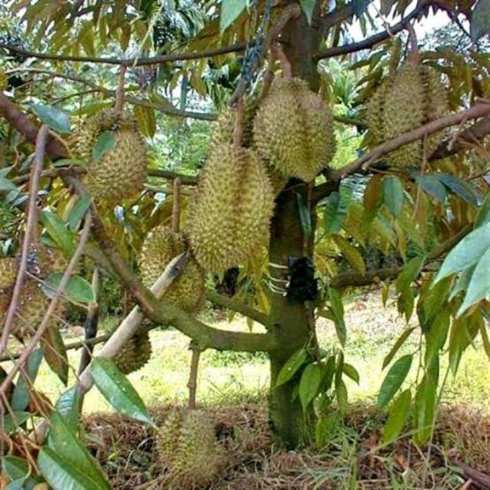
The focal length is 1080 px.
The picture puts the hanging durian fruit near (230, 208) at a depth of 2.31 meters.
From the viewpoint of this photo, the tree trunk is 2.83 meters away.
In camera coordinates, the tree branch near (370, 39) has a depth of 2.68 meters.
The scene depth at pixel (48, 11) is 3.05 meters.
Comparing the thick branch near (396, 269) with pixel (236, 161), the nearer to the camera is pixel (236, 161).
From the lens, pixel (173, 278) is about 2.45 meters away.
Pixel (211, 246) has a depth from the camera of 2.36 meters.
